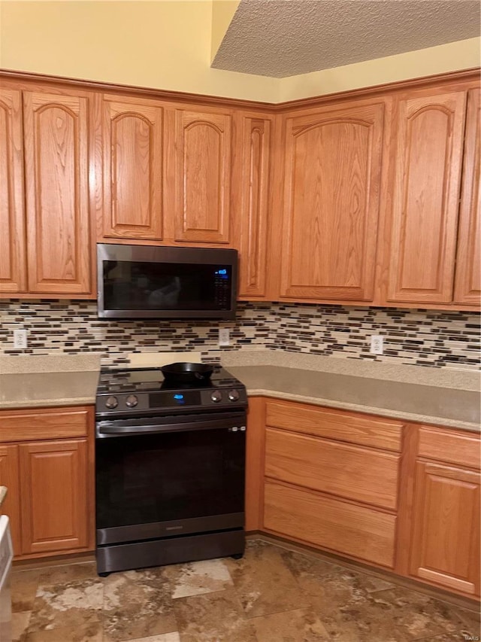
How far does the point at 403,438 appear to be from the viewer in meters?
2.01

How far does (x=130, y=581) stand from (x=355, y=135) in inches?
96.9

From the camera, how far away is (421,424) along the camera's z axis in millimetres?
1960

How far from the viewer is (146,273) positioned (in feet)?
7.54

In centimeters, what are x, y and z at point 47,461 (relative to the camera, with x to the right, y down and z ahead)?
(-90, 66, 208)

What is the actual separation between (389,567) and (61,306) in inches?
85.2

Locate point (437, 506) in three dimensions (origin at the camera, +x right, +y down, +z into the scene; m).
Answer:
(0.86, 0.81, 1.95)

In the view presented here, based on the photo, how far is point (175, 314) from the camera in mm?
2359

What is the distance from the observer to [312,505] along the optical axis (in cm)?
225

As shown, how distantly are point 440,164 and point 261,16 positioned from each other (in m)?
1.05

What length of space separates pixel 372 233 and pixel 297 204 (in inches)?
17.9

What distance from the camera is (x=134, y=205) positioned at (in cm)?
234

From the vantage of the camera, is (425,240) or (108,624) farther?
(425,240)

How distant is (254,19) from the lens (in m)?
1.94

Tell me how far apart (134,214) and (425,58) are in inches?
63.8

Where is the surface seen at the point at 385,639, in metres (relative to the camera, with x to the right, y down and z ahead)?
(0.59, 1.29, 1.81)

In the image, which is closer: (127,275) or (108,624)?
(108,624)

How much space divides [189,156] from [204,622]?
86.9 inches

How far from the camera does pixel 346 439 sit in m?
2.13

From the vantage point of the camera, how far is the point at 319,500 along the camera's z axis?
2.23 metres

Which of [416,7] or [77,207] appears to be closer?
[416,7]
